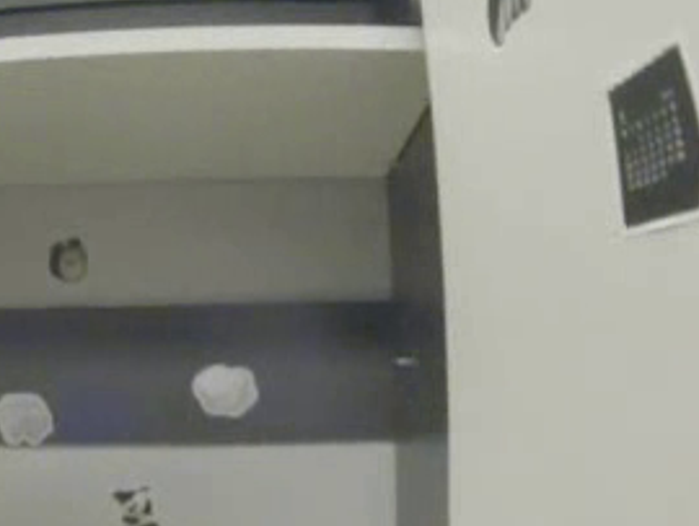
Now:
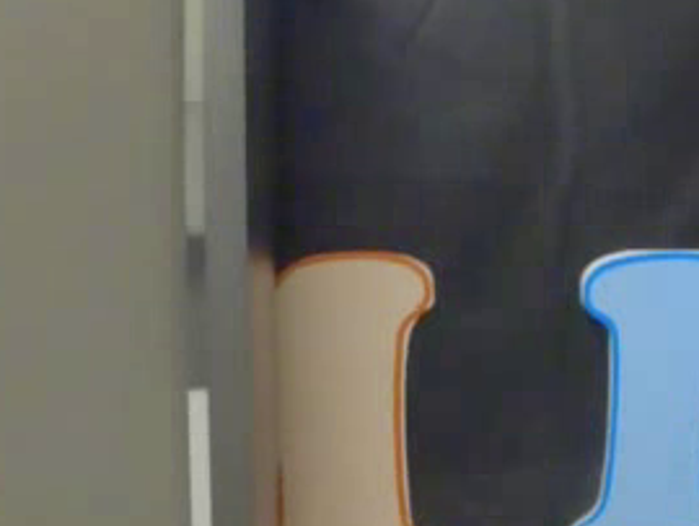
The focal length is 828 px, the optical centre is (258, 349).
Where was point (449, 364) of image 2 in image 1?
hidden
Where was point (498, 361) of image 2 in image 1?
hidden
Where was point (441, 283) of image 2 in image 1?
hidden
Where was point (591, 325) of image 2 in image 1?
hidden
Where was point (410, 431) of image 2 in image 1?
hidden
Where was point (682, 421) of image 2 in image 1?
out of view
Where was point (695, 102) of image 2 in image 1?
out of view
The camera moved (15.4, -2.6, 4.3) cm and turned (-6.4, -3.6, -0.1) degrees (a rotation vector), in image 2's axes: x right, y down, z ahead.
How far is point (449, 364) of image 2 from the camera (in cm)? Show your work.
Match in image 1: hidden, so can't triangulate
Depth ≈ 66.3 cm
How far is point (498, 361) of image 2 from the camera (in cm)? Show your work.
Match in image 1: hidden, so can't triangulate
Depth ≈ 66.1 cm
